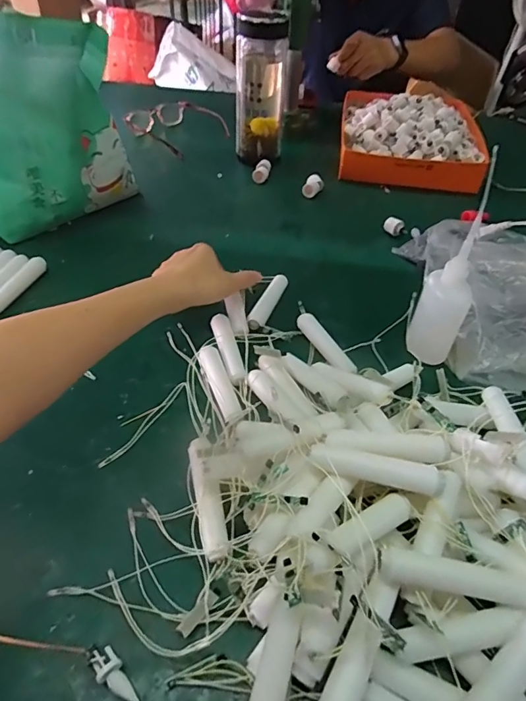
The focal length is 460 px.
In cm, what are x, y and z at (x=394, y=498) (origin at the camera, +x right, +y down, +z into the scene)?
(9.0, 10.1, 31.1)

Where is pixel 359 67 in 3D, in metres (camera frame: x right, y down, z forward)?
(0.182, -0.534, 0.861)

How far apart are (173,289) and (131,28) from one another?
220.6cm

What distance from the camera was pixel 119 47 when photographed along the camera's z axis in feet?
6.850

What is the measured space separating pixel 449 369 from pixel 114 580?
35.3 cm

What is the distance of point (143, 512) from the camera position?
1.129 ft

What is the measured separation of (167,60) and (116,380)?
192.7 cm

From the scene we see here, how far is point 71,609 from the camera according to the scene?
0.296m

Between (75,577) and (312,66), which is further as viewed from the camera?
(312,66)

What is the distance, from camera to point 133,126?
2.784 feet

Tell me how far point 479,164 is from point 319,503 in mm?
643

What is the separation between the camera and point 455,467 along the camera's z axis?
0.320 m

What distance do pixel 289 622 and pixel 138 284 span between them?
0.881ft

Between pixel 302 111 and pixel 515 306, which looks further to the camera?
pixel 302 111

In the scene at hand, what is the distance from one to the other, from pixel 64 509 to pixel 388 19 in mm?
1169

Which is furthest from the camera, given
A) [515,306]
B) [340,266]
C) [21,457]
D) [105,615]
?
[340,266]

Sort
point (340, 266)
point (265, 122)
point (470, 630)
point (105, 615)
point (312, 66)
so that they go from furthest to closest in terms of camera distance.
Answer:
point (312, 66), point (265, 122), point (340, 266), point (105, 615), point (470, 630)

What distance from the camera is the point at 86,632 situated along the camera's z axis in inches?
11.30

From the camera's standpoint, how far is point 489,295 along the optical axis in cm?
49.5

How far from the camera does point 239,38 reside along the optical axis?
0.673 metres

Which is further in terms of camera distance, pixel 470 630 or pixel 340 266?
pixel 340 266

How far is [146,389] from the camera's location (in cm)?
43.2

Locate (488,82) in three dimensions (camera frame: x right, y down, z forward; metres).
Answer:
(0.912, -1.088, 1.848)
